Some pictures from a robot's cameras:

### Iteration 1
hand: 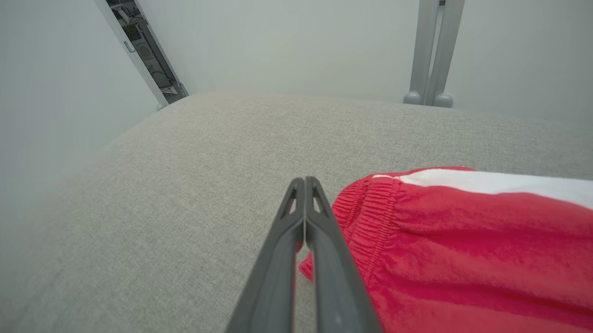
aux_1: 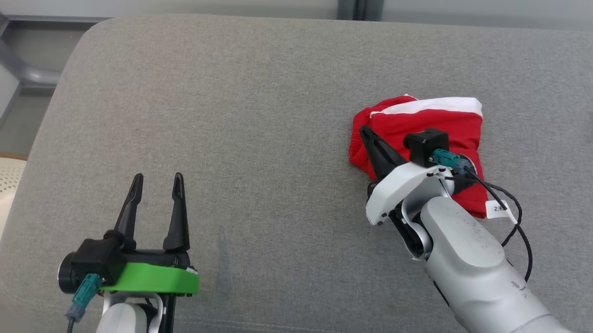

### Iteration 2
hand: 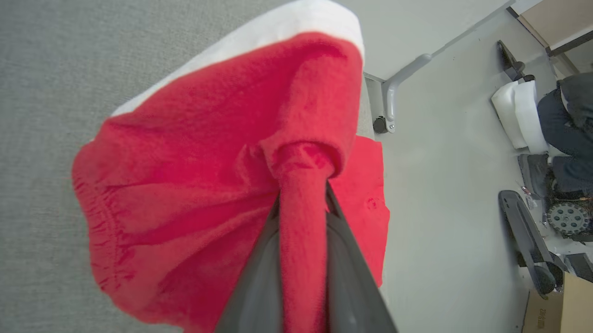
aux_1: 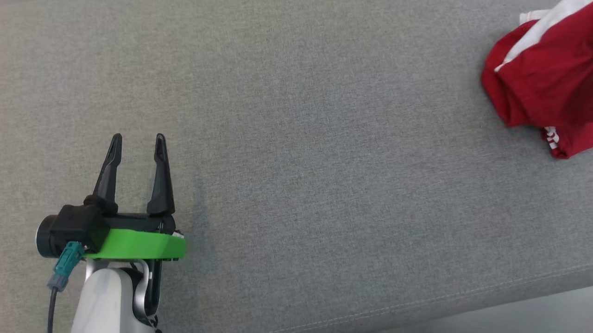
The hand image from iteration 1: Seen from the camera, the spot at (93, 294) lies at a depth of 20 centimeters.
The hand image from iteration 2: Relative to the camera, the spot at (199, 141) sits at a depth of 13 centimeters.
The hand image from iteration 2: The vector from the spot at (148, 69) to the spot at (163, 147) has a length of 10 centimeters.
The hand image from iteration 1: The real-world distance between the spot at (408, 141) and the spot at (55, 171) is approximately 87 centimeters.
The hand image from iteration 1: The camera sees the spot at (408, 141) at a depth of 25 centimeters.
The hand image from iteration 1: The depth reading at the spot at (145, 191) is 28 centimeters.
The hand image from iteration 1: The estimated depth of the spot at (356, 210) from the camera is 15 centimeters.
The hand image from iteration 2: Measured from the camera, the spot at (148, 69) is 19 centimeters away.
